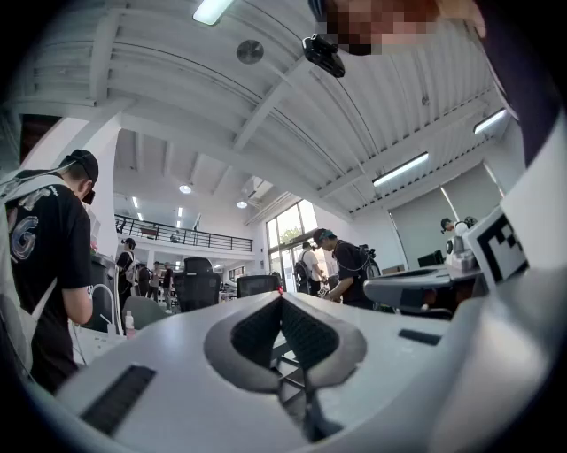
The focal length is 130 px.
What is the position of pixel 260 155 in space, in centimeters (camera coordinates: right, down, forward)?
(-30.7, -98.8, 169.4)

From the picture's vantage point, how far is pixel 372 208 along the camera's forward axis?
354.4 centimetres

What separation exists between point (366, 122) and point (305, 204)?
445.1 centimetres

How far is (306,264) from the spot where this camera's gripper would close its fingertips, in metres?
2.55

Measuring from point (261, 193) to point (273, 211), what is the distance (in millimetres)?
1082

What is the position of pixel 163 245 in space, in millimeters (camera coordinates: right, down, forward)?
(-5029, 788, 4532)

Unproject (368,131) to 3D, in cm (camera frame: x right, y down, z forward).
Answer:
(124.9, -138.5, 148.4)

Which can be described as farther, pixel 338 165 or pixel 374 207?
pixel 374 207

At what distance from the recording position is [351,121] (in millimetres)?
1375

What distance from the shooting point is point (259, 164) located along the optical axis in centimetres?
167.7

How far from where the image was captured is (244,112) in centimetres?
117.3

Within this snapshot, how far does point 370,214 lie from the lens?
3.63 m

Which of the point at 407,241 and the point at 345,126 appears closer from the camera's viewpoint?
the point at 345,126

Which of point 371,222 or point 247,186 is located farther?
point 247,186

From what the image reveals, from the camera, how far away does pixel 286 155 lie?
1852mm

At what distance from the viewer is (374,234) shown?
3469 mm

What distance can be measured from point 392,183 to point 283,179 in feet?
9.41

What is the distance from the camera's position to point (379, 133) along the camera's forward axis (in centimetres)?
150.7

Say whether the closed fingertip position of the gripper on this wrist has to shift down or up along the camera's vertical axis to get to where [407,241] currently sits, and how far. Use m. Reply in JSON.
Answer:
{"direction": "down", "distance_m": 0.358}

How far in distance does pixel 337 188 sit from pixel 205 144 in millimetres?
2257

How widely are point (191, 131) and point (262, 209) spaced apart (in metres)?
5.63

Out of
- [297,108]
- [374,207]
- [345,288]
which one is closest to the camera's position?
[345,288]

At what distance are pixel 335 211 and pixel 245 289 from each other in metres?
2.72

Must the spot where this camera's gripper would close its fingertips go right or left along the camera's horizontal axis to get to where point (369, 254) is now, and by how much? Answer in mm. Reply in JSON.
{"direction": "right", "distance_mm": 778}

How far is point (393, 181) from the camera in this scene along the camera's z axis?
8.765ft

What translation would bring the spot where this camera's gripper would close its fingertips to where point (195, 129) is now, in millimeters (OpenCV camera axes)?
(-954, -1117, 999)

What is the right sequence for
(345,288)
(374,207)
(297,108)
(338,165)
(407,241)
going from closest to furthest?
1. (345,288)
2. (297,108)
3. (338,165)
4. (407,241)
5. (374,207)
